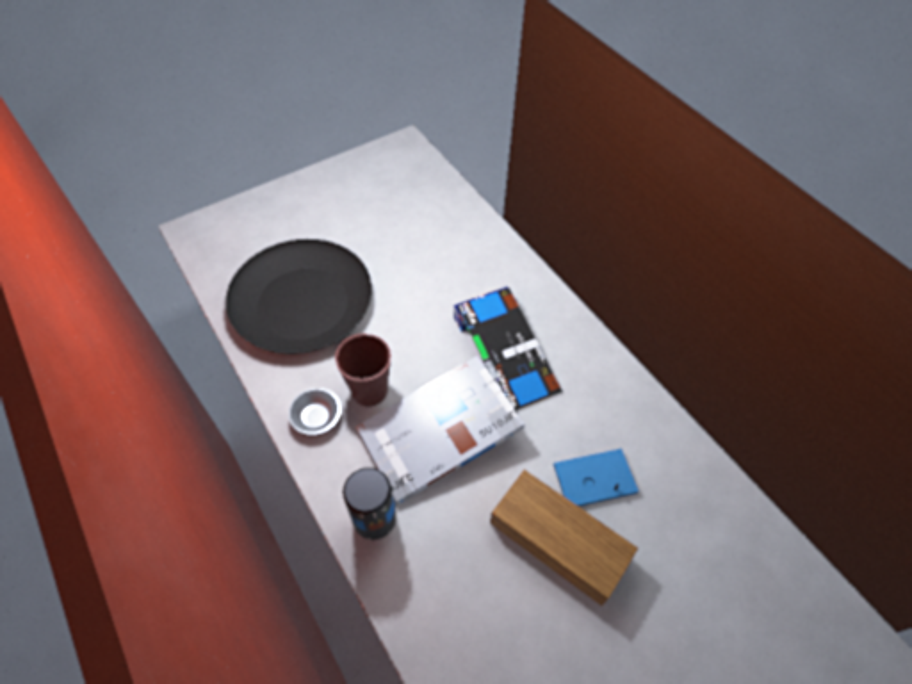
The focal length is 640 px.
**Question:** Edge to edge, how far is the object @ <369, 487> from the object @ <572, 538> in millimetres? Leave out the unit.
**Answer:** 140

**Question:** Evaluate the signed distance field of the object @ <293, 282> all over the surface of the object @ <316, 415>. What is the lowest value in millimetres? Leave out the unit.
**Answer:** 70

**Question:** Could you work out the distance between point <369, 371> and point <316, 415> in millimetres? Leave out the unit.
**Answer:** 116

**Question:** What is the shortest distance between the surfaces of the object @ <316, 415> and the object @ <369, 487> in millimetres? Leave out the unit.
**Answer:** 126

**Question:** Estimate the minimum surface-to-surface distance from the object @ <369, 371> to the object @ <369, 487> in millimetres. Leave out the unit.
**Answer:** 146

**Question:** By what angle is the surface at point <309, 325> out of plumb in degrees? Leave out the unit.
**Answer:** 90

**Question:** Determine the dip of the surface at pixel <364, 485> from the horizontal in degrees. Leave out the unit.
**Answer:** 0

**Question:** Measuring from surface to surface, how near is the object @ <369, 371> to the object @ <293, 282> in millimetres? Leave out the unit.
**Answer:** 64

